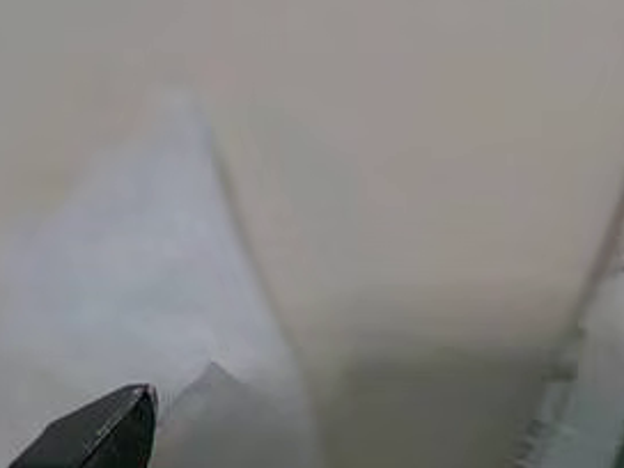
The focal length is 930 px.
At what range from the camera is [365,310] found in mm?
127

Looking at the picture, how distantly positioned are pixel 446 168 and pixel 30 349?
0.212ft

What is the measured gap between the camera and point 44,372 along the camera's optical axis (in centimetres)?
12.9

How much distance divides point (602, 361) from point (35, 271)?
7.9cm

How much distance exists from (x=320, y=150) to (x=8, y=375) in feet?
0.181

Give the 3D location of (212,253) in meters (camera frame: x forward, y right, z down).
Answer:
(0.133, -0.014, 0.003)

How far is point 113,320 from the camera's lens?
0.130 meters

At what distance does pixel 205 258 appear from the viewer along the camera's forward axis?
13.2 centimetres

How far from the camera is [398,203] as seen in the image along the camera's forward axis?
0.136 meters

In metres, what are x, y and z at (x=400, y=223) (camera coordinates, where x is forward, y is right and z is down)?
(0.134, 0.013, -0.001)

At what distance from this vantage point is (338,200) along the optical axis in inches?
5.40

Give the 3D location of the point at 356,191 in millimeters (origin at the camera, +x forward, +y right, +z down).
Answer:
(138, 7, -6)

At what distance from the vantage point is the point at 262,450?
0.387ft

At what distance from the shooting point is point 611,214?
0.130m

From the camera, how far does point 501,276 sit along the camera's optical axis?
5.06 inches
